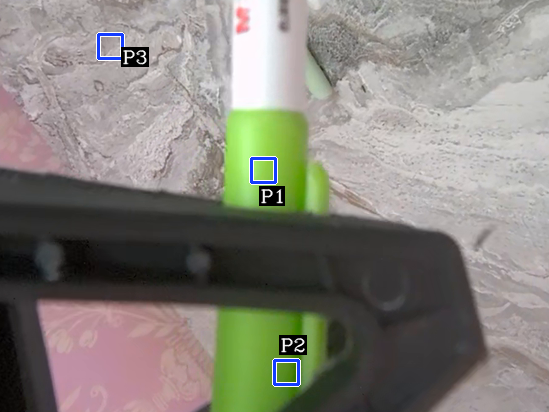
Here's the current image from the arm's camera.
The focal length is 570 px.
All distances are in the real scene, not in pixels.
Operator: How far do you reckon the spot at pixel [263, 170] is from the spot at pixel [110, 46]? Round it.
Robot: 42 centimeters
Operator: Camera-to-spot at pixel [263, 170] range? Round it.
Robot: 7 centimeters
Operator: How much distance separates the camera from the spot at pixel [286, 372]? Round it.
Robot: 8 centimeters
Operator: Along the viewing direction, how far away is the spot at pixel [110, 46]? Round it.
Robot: 46 centimeters
